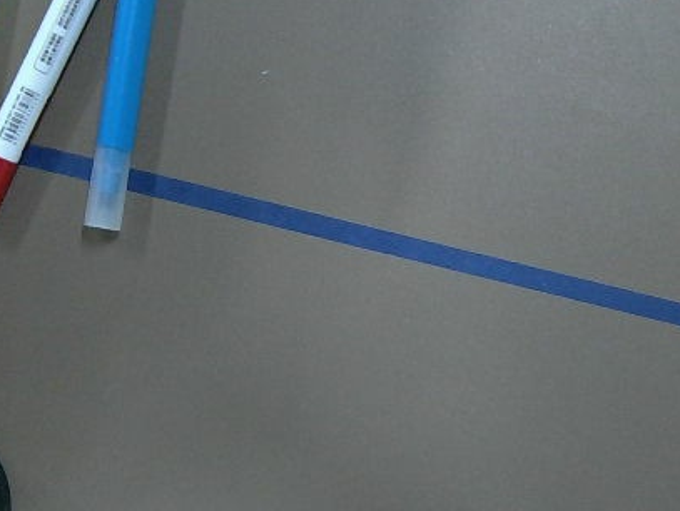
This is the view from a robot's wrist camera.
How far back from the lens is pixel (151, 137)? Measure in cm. Somewhere near 35 centimeters.
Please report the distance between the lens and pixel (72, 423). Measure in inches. About 14 inches.
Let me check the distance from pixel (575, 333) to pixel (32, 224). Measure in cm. approx 25 centimeters
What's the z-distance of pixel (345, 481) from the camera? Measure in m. The depth is 0.34 meters.
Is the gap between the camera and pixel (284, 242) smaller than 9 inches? nope
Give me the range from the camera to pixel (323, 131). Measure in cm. It's roughly 35 centimeters from the lens.
